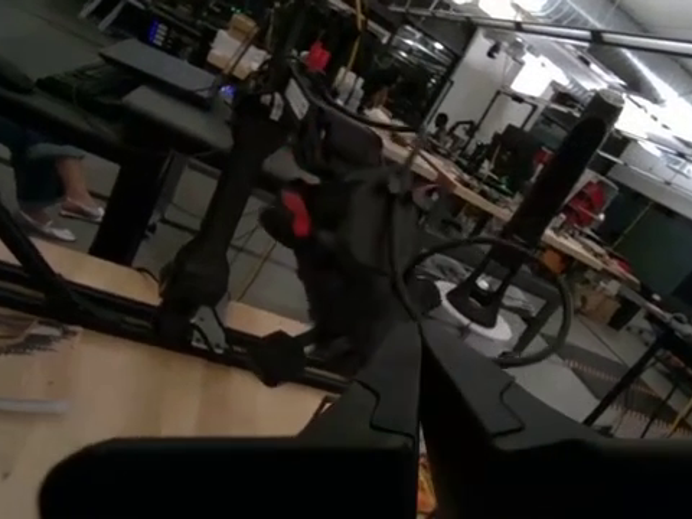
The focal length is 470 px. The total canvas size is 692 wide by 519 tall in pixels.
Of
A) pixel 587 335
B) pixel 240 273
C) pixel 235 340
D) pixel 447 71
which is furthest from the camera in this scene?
pixel 447 71

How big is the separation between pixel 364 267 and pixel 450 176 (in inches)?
99.62

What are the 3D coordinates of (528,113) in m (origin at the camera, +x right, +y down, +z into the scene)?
(2.103, -1.686, 5.263)

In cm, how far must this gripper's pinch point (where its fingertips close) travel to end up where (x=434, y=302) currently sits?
34.5

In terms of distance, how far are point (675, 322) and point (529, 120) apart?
11.202 ft

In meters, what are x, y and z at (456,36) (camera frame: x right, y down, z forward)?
(1.283, -2.586, 5.350)

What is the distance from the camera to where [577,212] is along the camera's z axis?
5160 mm

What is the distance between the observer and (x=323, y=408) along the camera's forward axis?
79.4cm

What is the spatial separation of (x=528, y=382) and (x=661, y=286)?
269.7cm

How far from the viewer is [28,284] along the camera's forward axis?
2.272 ft

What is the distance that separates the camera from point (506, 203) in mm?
2933

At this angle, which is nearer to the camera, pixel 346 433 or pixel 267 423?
pixel 346 433

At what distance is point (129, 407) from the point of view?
24.17 inches

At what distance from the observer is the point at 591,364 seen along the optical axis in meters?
3.988

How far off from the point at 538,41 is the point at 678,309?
3752 millimetres

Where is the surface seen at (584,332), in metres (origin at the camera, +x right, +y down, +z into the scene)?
(2.537, 0.775, 4.810)

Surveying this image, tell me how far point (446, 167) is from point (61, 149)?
82.00 inches

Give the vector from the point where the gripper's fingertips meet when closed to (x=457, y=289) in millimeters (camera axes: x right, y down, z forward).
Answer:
(465, 108, 1880)

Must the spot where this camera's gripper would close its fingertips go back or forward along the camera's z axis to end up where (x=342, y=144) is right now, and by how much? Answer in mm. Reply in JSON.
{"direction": "forward", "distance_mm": 288}

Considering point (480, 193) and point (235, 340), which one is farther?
point (480, 193)

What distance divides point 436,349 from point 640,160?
244.41 inches

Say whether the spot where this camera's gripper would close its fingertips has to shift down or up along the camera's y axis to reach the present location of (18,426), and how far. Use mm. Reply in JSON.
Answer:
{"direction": "down", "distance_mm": 163}

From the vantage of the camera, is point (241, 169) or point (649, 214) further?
point (649, 214)

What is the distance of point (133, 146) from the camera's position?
102.1 cm

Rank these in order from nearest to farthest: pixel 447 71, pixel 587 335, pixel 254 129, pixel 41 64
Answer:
1. pixel 254 129
2. pixel 41 64
3. pixel 587 335
4. pixel 447 71

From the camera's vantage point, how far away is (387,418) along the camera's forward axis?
0.203 ft

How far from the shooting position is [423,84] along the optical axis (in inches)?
207.62
